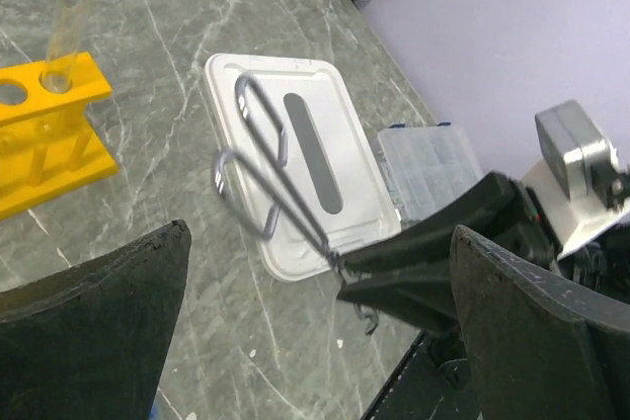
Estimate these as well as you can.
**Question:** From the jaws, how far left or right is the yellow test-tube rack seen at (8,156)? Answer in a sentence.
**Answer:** Relative to the jaws, the side-to-side position of the yellow test-tube rack seen at (8,156) is 268 mm left.

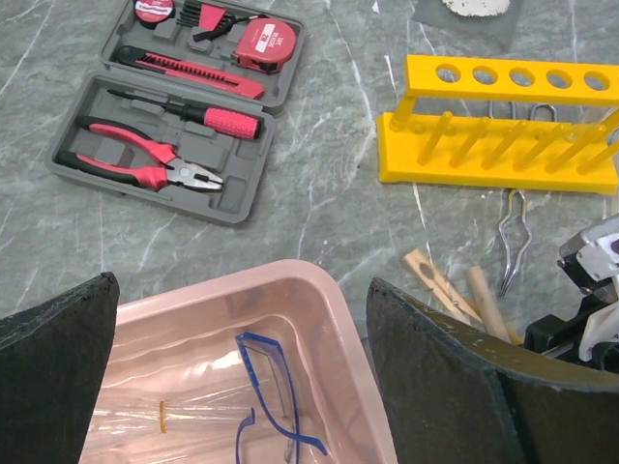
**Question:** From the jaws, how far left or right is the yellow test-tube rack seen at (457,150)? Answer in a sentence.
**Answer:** Relative to the jaws, the side-to-side position of the yellow test-tube rack seen at (457,150) is 203 mm right.

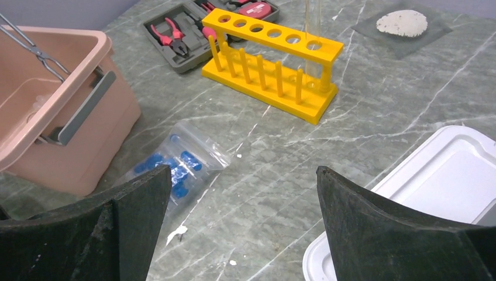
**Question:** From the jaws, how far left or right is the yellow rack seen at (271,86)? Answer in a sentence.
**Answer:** Relative to the jaws, the side-to-side position of the yellow rack seen at (271,86) is 35 mm right.

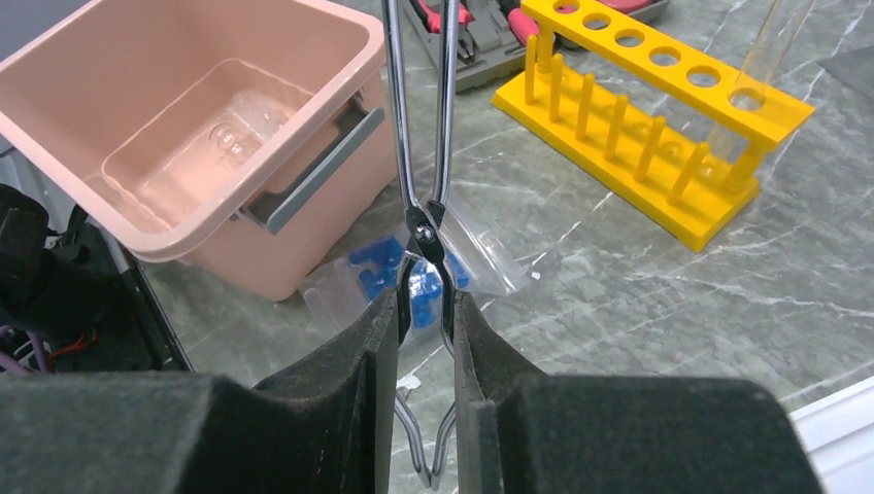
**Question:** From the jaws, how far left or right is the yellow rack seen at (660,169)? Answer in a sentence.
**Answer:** Relative to the jaws, the side-to-side position of the yellow rack seen at (660,169) is 179 mm right.

